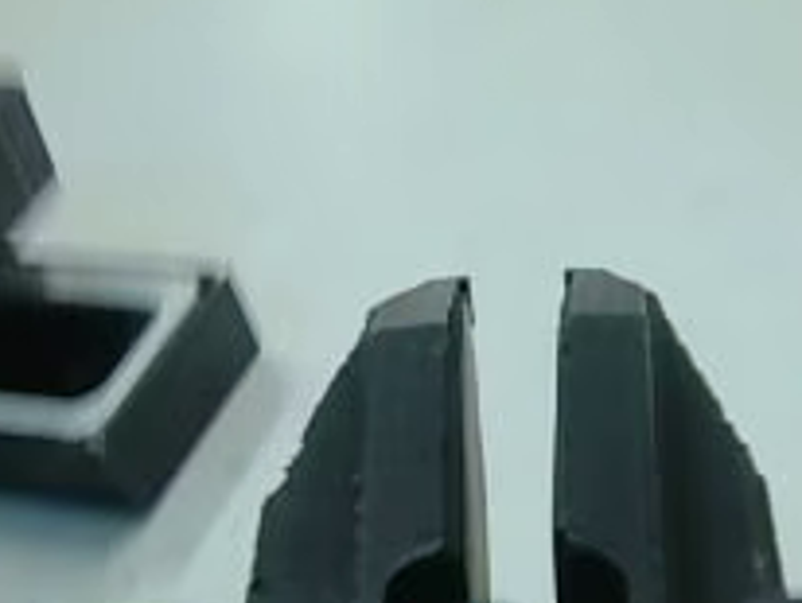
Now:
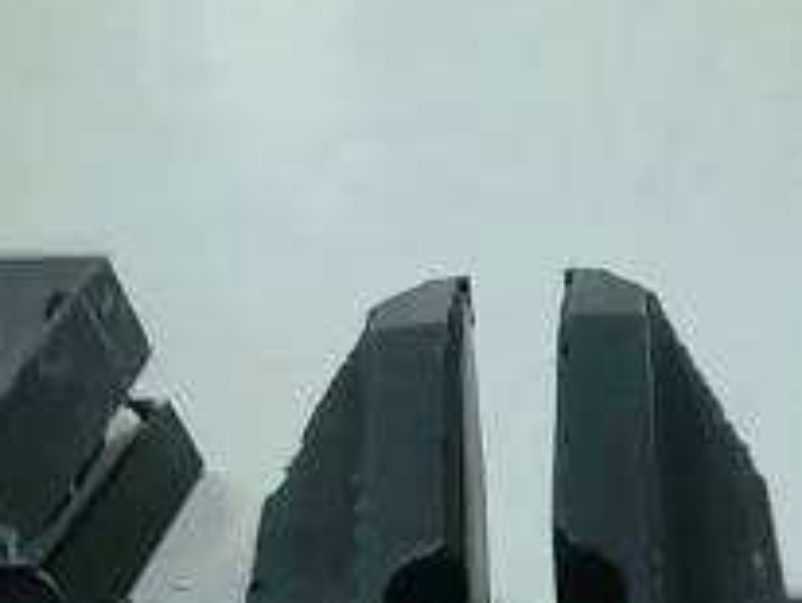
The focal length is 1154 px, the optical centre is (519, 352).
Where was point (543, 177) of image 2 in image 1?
[614, 79]
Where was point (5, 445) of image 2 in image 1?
moved
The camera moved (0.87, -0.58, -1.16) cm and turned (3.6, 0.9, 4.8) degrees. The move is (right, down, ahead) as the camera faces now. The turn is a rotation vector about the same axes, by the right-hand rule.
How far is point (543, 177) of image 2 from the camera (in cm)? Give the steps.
In image 1: (614, 79)
Lens distortion: small
With the camera's turn undone = (614, 79) rotated by (-3.6, -0.9, -4.8) degrees = (575, 149)
Disparity in x = 575 − 543 = 32 px
Pixels from centre = 575 − 519 = 56 px
Depth = (focal length × move right − pixels from centre × move ahead) / disparity = (1154 × 0.87 − 56 × (-1.16)) / 32 = (1003.98 − (-64.96)) / 32 = 1068.94 / 32 = 33.4 cm
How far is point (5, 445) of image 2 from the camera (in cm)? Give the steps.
In image 1: it moved, so can't triangulate
Estimated depth ≈ 20.1 cm
